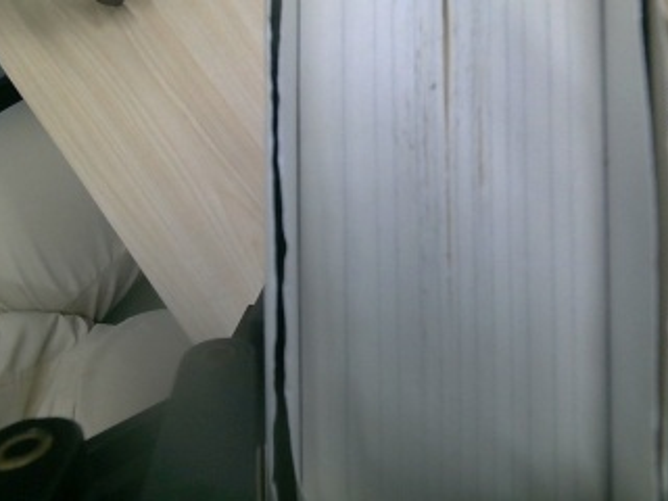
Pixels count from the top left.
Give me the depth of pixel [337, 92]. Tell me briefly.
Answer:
61 millimeters.
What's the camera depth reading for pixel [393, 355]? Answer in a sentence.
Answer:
I'd estimate 61 millimeters.
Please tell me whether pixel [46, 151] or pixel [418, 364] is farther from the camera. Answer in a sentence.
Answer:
Pixel [46, 151] is the more distant one.
